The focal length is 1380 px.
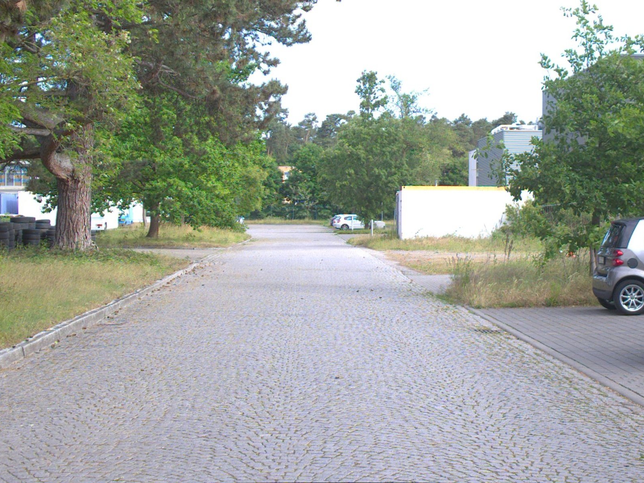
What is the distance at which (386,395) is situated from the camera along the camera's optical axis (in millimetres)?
11464

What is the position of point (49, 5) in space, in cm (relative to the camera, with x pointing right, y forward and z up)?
(-270, 1366, 232)

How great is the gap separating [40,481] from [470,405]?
14.2ft

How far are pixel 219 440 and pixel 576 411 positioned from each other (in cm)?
337

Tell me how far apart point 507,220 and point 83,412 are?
53.3 m

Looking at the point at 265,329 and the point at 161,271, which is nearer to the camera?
the point at 265,329

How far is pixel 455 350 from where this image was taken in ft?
52.2

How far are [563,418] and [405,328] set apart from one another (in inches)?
331

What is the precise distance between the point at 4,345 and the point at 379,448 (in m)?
7.17

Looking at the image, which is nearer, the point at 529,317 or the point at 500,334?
the point at 500,334

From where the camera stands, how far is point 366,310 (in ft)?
73.2

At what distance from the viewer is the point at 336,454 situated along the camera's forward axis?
28.7ft

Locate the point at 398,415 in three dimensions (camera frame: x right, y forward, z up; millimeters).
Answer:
(583, 10540, -1319)

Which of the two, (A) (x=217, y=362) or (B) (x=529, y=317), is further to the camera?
(B) (x=529, y=317)

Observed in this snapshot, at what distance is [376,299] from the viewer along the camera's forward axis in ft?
82.8

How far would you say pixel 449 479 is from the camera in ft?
26.1

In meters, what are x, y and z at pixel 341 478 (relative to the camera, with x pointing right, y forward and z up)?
(0.11, 7.96, -1.36)

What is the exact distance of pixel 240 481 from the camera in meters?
7.92

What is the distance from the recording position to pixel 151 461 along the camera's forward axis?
850 cm

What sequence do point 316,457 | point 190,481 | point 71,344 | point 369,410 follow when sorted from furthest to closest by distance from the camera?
point 71,344 → point 369,410 → point 316,457 → point 190,481

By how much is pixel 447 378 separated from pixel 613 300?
35.4ft

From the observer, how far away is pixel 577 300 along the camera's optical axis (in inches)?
953

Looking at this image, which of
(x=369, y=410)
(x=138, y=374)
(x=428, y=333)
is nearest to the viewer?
(x=369, y=410)
